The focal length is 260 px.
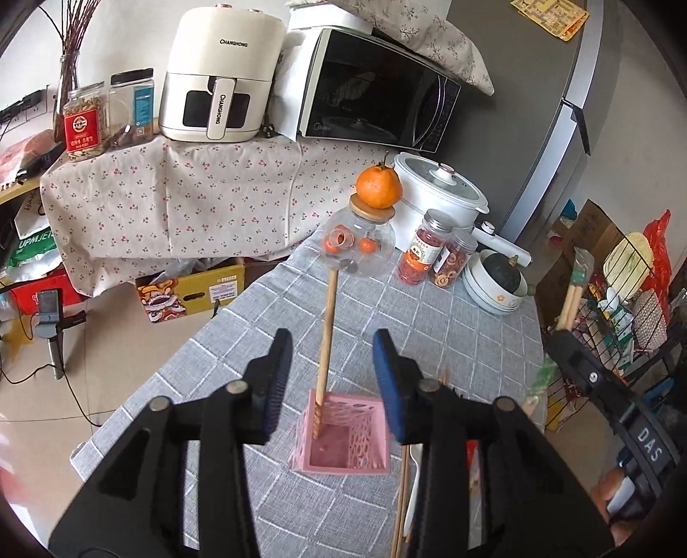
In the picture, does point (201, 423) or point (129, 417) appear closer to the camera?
point (201, 423)

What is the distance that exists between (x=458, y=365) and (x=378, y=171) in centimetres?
35.1

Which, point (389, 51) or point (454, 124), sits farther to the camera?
point (454, 124)

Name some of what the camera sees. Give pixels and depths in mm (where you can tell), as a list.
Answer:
- pink square holder [341, 434]: 273 mm
- squash [498, 279]: 465 mm
- wire rack [623, 309]
- white pot [438, 193]: 453 mm

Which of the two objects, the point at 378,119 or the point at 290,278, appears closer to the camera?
the point at 290,278

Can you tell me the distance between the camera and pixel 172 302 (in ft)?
1.800

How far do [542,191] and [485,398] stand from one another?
63.3 cm

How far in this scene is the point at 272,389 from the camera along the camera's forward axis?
3.22 inches

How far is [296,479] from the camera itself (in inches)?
8.77

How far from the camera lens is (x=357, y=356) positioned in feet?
1.197

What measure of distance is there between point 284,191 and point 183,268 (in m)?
0.302

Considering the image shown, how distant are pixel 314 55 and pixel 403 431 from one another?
553 millimetres

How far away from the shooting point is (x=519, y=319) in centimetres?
51.7

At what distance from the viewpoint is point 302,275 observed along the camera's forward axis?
45.6 centimetres

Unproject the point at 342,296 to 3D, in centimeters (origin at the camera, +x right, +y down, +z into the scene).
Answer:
(1.8, 4.4, 44.4)

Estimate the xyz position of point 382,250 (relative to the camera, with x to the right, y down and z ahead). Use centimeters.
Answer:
(10.8, -4.2, 54.9)

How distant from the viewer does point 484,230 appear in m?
0.555

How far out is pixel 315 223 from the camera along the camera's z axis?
681 millimetres
